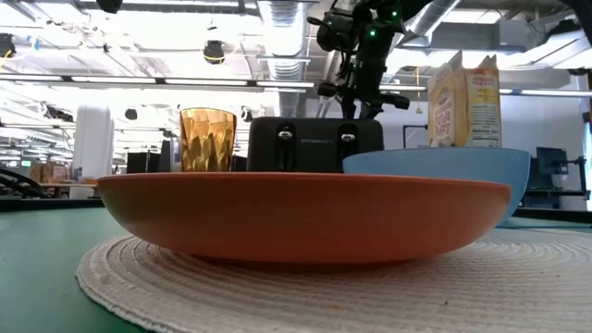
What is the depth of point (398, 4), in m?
0.501
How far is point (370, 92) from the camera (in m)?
0.553
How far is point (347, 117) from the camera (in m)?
0.578
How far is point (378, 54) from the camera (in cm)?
52.5
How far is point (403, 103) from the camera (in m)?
0.568
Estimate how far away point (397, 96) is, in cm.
56.7
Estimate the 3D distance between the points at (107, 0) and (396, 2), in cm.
45.0
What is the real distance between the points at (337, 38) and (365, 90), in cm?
10.8
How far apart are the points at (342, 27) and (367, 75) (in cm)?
9.7
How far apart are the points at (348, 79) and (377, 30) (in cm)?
10.4
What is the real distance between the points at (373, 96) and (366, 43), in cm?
10.1
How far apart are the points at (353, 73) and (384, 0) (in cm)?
12.5
